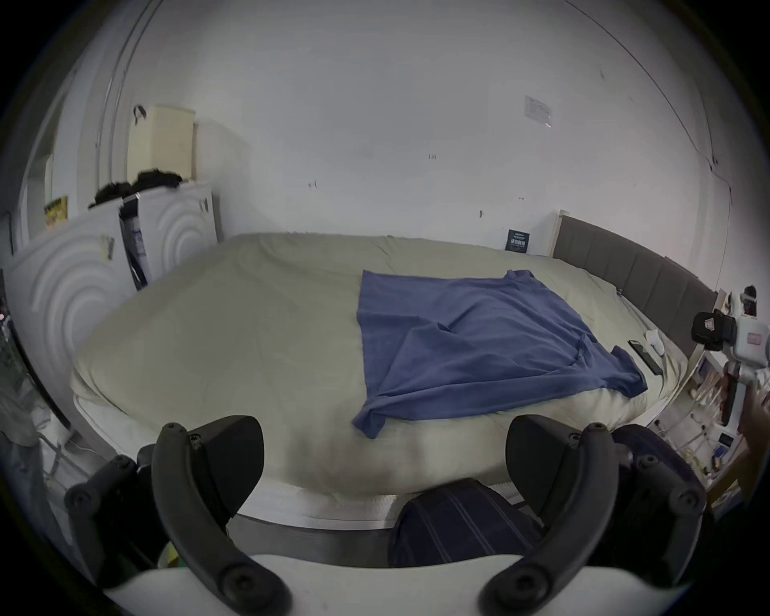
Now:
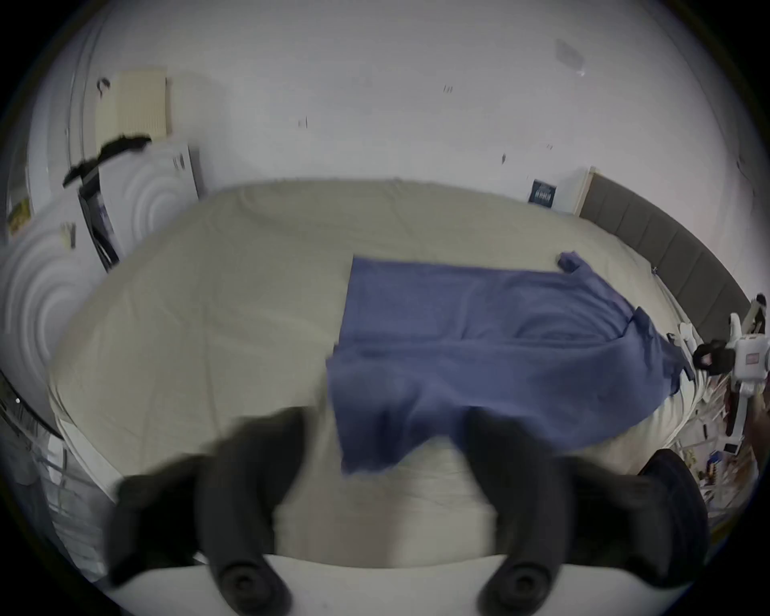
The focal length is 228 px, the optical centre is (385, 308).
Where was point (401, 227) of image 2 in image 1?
[392, 275]
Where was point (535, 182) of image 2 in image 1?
[510, 231]
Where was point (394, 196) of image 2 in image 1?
[387, 251]
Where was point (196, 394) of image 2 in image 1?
[252, 372]
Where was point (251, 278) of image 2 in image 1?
[286, 306]
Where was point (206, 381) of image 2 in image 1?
[260, 365]
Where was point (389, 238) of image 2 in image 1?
[383, 283]
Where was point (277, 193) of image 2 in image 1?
[292, 244]
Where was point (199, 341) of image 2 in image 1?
[251, 342]
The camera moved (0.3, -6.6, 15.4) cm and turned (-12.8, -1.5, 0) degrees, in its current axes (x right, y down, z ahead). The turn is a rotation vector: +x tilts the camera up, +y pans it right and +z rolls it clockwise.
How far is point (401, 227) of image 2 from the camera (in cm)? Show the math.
Match in image 1: (392, 275)
Lens distortion: small
Corrected for the turn = (392, 275) rotated by (12.8, 1.5, 0) degrees = (399, 220)
Shift in y = 220 - 227 = -7 px, too small to triangulate
Estimated depth ≈ 48.5 cm
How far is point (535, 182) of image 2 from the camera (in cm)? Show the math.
Match in image 1: (510, 231)
Lens distortion: too large to triangulate
Estimated depth ≈ 95.9 cm
